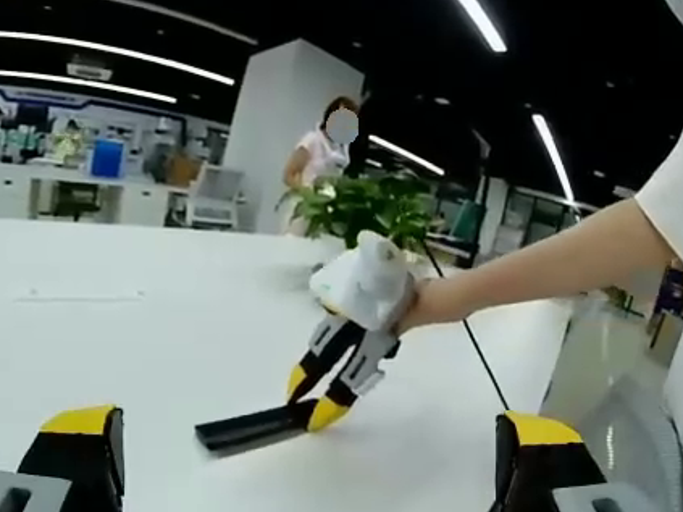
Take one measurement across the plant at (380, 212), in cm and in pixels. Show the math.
Actual span ≈ 33.1 cm
Edge pixels: (294, 212), (428, 212)
Apparent span = 428 - 294 = 134 px
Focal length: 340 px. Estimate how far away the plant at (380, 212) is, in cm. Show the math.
Distance = focal length · actual span / apparent span = 340 · 33.1 / 134 = 84.0 cm
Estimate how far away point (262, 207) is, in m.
2.998
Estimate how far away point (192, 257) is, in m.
0.854
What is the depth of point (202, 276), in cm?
72.7
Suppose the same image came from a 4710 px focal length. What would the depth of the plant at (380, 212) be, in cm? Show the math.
Distance = focal length · actual span / apparent span = 4710 · 33.1 / 134 = 1163.4 cm
